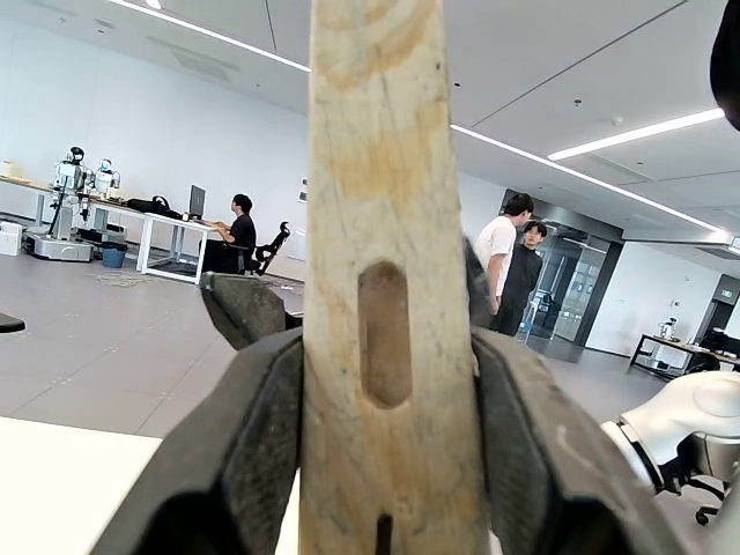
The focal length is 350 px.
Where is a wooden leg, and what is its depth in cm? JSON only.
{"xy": [391, 473], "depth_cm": 7.5}
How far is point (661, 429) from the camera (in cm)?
30.9
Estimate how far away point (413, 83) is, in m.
0.088
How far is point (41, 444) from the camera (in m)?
0.420
